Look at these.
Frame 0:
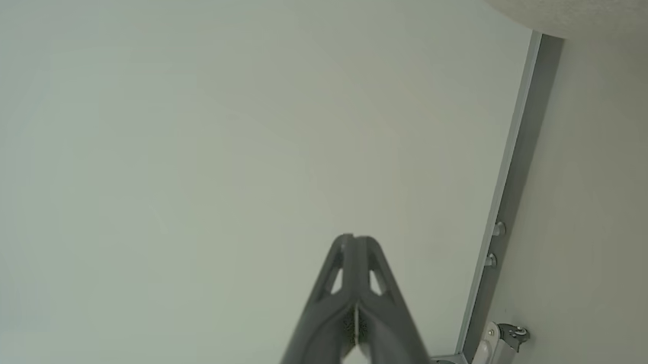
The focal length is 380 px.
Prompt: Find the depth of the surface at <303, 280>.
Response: 876 millimetres

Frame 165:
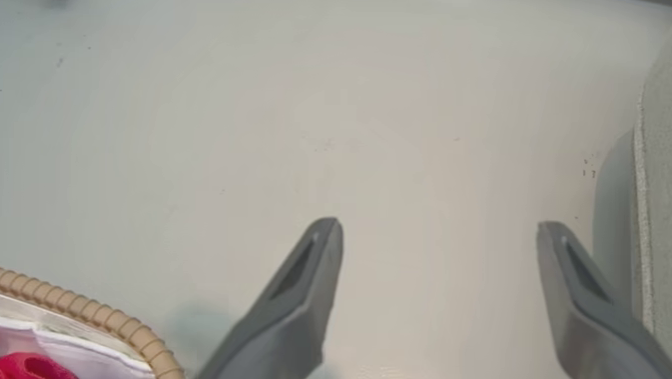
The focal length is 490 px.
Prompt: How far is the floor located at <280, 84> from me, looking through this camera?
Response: 553 millimetres

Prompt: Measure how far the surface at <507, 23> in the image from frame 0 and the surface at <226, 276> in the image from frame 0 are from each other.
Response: 748 millimetres

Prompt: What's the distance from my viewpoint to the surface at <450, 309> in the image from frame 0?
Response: 972 millimetres

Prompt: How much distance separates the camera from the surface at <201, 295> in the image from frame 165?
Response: 421 millimetres

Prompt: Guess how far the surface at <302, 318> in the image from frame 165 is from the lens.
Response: 85 millimetres

